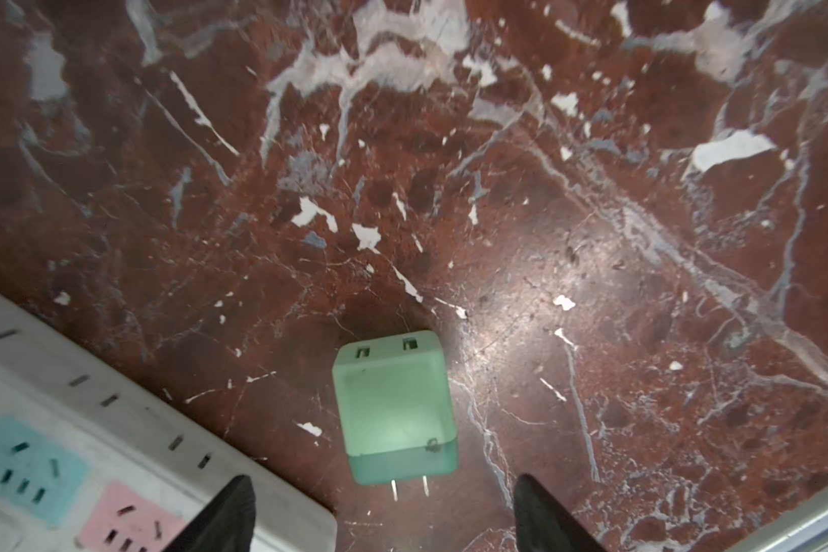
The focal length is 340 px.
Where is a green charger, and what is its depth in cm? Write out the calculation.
Pixel: (391, 384)
Edge pixels: (340, 417), (451, 399)
Span in the image = √((451 − 340)² + (417 − 399)²) = 112 px
Physical span ≈ 4.0 cm
Distance from the camera = focal length × physical span / span in the image = 340 × 4.0 / 112 = 12.1 cm
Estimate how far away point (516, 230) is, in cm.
13.0
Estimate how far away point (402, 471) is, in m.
0.126
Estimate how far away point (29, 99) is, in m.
0.122
